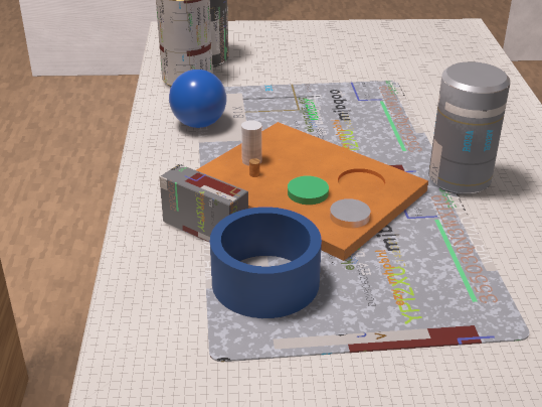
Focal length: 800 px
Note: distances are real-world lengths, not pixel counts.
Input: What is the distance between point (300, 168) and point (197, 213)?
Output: approx. 6in
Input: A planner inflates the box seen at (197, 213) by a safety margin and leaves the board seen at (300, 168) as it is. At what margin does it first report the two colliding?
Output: approx. 1in
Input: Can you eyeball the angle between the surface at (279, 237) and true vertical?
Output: approx. 0°
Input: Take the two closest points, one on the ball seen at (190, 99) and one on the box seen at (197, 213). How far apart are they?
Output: approx. 6in
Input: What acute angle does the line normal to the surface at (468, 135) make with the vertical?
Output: approx. 90°
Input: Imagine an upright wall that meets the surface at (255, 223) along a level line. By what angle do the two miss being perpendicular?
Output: approx. 90°
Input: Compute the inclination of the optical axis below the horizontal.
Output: approx. 34°
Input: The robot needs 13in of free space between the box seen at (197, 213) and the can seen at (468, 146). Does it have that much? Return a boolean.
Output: false
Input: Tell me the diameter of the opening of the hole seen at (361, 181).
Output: approx. 2in
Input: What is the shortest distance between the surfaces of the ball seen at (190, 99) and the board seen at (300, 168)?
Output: approx. 2in
